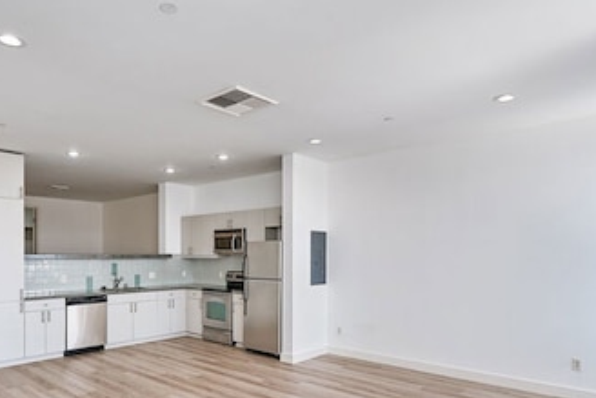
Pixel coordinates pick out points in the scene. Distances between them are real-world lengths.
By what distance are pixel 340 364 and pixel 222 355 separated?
164 cm

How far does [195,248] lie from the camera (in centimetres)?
725

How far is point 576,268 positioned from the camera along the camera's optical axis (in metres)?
4.03

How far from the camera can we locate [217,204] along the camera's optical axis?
7405mm

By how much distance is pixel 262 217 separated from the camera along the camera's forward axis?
6.38 metres

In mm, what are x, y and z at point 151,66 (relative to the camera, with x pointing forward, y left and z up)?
(2956, 974, 841)

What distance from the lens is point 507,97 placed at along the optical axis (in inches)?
145

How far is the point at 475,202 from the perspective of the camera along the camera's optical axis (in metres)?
4.69

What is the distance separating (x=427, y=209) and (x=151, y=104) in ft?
10.3

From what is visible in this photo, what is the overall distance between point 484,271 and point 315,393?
218cm

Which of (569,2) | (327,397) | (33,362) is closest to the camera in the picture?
(569,2)

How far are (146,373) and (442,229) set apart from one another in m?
3.74

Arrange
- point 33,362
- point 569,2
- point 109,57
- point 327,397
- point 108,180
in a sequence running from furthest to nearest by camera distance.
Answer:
point 108,180
point 33,362
point 327,397
point 109,57
point 569,2

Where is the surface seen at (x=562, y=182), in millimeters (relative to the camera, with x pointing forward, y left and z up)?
(4221, -2474, 107)

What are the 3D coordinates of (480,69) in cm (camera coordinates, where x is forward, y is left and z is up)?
(317, -124, 84)

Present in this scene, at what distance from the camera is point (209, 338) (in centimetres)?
649

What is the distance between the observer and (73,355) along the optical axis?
541 centimetres

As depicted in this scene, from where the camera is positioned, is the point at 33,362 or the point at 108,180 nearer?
the point at 33,362

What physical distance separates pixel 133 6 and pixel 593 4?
2320 millimetres

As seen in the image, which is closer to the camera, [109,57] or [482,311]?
[109,57]

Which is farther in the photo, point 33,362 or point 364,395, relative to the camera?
point 33,362

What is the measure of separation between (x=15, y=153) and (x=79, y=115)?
1965mm

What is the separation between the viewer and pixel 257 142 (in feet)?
16.1
